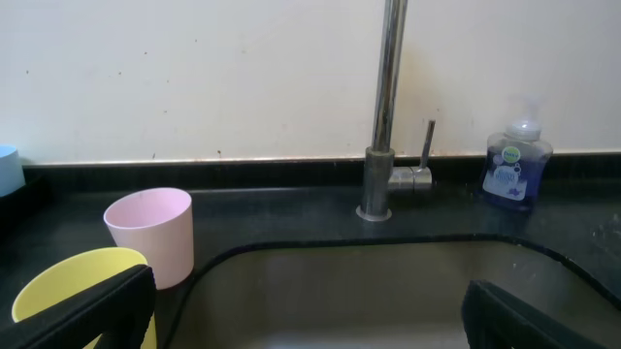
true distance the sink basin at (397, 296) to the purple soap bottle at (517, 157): 0.26 m
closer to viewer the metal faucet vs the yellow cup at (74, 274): the yellow cup
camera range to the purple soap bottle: 0.45 m
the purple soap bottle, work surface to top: 0.12 m
